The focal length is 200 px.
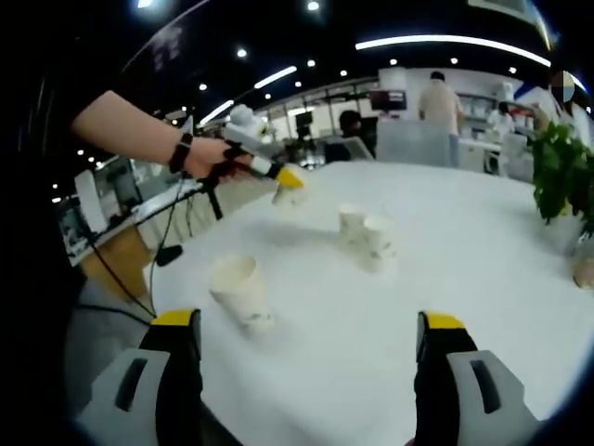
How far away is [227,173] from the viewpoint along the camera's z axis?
1.118ft

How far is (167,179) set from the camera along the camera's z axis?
4.421 meters

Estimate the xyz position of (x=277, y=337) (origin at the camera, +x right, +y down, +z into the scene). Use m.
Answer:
(-0.040, 0.153, 0.239)

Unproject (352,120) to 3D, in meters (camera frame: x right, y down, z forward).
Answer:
(0.527, -1.242, 2.033)

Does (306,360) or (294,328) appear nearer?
(306,360)

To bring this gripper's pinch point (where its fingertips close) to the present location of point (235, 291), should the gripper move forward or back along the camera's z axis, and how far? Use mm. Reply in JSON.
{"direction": "forward", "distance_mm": 67}

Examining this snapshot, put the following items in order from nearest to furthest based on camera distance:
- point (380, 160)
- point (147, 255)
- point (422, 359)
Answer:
point (422, 359) < point (380, 160) < point (147, 255)

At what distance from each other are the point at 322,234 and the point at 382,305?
0.243m

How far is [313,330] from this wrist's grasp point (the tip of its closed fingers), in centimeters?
14.4

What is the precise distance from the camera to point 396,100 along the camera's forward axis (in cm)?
229.4

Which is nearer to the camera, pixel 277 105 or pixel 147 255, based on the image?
pixel 147 255

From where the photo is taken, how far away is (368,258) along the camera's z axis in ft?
1.069

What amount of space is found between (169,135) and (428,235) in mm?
542

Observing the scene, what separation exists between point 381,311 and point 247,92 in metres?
5.721

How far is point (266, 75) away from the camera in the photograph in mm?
3686

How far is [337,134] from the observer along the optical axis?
5.089 meters

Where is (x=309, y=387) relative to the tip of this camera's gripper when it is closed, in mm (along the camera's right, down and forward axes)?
(-9, 127, 40)

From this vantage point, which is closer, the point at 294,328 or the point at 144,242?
the point at 294,328

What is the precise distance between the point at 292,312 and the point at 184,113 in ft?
19.257

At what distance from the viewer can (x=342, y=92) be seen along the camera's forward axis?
4.505m

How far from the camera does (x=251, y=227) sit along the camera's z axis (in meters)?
0.579

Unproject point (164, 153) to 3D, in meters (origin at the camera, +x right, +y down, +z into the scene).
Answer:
(-0.238, -0.121, 0.250)

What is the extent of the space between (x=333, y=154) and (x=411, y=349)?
441.3 cm

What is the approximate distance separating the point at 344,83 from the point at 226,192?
166.76 inches

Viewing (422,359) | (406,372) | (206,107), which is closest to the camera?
(422,359)

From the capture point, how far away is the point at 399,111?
2376 mm

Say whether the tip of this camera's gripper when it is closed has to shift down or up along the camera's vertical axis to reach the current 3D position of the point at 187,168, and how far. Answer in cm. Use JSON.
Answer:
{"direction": "up", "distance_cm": 15.7}
